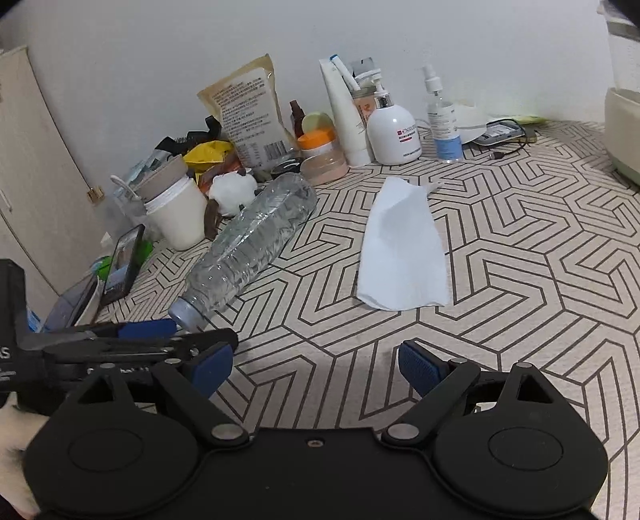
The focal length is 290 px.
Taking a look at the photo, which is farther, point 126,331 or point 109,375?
point 126,331

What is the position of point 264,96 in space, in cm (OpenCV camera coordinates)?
(-8.4, -30.4, 42.2)

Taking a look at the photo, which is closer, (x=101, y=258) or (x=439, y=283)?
(x=439, y=283)

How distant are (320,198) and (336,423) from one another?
0.990 ft

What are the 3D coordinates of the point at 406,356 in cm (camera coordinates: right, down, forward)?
(4.0, 3.4, 12.4)

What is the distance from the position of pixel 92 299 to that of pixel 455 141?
59.4cm

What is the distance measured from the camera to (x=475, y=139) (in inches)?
13.29

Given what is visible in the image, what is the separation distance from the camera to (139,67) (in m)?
0.530

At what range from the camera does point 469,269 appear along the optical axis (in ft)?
0.685

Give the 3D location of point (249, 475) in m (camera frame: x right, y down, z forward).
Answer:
(-0.012, 0.036, 0.044)

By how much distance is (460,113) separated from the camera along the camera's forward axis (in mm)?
318

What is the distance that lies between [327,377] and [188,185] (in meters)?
0.352

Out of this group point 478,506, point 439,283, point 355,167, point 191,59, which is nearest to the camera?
point 478,506

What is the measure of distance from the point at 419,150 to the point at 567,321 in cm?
31.5

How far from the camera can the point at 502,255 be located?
0.205m

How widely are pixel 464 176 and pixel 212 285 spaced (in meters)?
0.305

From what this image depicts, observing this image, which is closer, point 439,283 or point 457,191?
point 439,283

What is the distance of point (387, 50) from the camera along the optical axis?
416mm

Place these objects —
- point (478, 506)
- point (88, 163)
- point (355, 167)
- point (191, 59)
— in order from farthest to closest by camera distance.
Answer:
1. point (88, 163)
2. point (191, 59)
3. point (355, 167)
4. point (478, 506)

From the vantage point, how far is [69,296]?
43.5 cm

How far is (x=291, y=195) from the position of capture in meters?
0.301

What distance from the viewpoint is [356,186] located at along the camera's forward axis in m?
0.382

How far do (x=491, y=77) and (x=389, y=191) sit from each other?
37.8 cm
